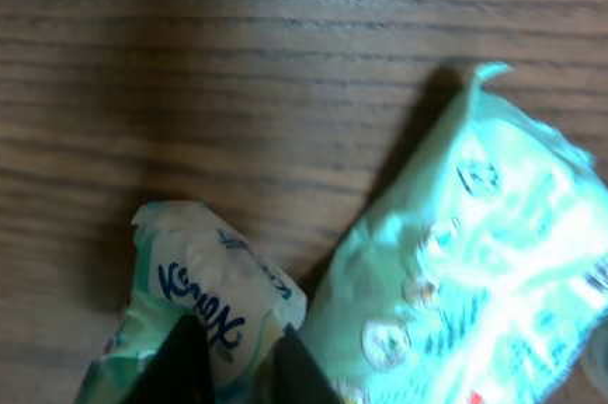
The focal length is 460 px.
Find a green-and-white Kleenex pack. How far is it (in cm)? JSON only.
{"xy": [497, 251], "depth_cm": 11.7}
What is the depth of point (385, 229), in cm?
12.3
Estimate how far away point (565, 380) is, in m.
0.161
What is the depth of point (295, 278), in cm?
14.3
